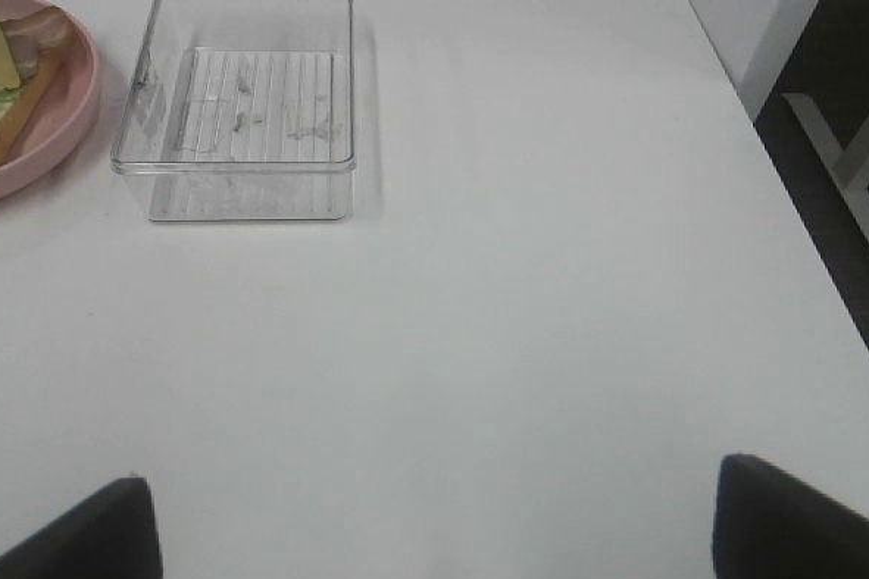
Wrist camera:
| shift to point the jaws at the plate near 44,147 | left: 21.4 cm, up: 1.5 cm |
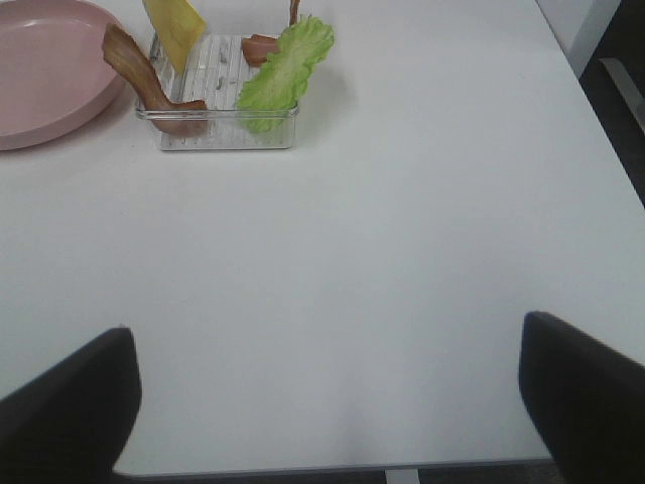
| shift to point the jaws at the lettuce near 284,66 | left: 2.5 cm, up: 4.3 cm |
